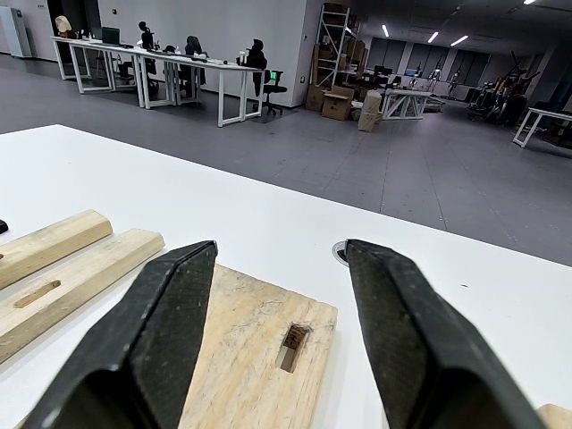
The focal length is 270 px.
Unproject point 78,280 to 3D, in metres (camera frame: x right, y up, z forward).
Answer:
(-0.166, -0.040, 0.219)

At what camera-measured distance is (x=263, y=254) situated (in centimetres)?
31.4

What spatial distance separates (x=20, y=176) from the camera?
0.392 m

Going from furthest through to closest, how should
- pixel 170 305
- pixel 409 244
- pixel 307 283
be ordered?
1. pixel 409 244
2. pixel 307 283
3. pixel 170 305

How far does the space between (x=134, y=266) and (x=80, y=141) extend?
1.411ft

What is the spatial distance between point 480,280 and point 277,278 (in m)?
0.244

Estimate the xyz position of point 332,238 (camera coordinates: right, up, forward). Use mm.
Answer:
(66, -10, 363)

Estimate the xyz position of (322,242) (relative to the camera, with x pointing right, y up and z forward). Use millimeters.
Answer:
(50, -15, 349)

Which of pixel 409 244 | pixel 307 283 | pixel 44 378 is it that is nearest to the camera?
pixel 44 378

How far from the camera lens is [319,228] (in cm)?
37.8

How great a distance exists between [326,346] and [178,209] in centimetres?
27.3

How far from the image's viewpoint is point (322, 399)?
18.7cm

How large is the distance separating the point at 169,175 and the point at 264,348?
14.56 inches

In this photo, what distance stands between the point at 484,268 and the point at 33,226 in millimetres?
540

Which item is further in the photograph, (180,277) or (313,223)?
(313,223)

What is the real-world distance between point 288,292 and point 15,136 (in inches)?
24.95

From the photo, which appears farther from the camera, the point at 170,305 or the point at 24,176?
the point at 24,176

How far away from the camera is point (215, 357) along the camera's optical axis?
17.7 cm

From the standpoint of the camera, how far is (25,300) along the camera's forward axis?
0.658 feet

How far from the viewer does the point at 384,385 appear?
2.83 inches

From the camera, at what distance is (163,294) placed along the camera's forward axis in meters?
0.063

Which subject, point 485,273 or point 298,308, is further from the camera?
point 485,273

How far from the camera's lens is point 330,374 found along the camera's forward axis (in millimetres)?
203
